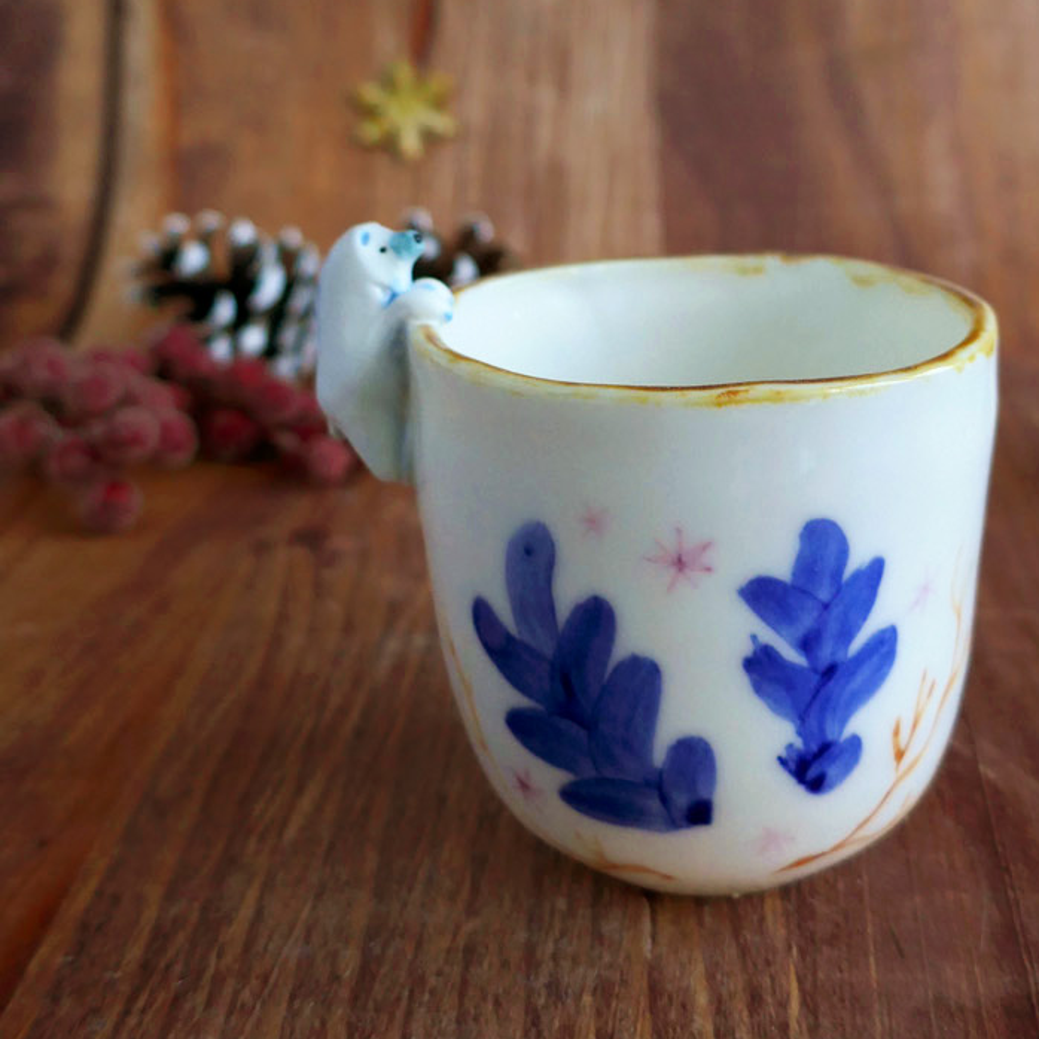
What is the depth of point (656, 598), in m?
0.162
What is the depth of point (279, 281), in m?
0.394
